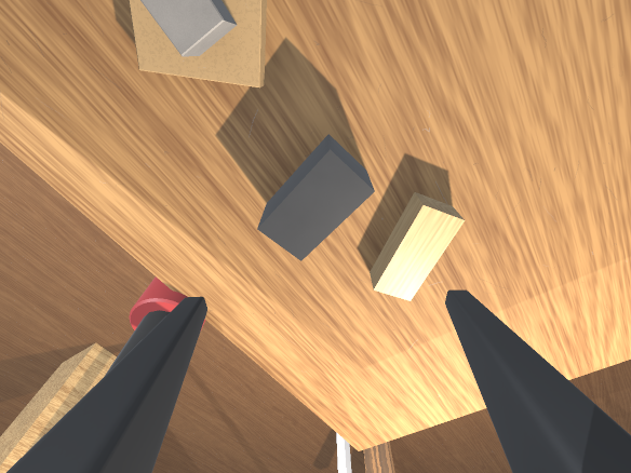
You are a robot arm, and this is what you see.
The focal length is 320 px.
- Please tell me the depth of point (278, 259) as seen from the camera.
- 39.0cm.
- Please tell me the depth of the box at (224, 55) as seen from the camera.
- 26.1cm.
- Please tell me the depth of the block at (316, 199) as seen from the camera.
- 28.5cm.
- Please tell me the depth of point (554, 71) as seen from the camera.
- 28.4cm.
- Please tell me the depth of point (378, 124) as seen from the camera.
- 31.0cm.
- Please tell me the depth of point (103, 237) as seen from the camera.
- 140.8cm.
